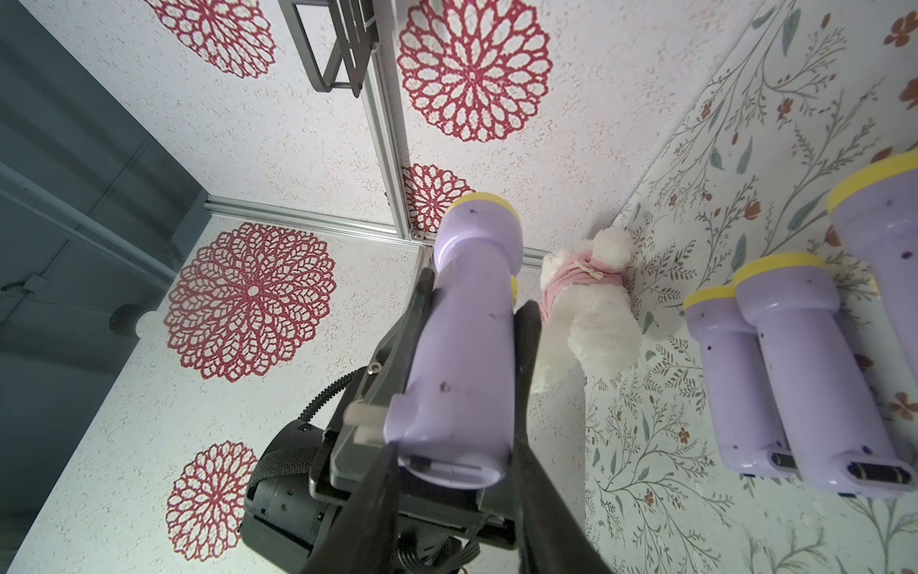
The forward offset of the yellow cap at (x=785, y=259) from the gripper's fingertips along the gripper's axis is 12 centimeters.
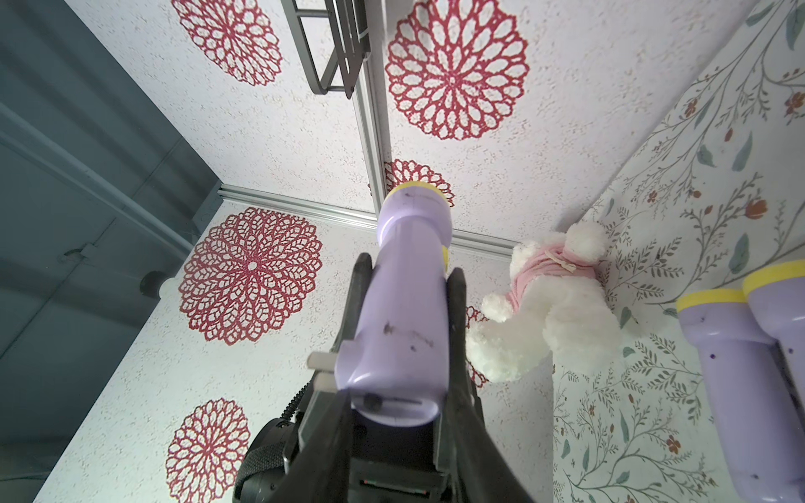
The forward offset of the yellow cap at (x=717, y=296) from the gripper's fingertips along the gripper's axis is 11 centimeters.
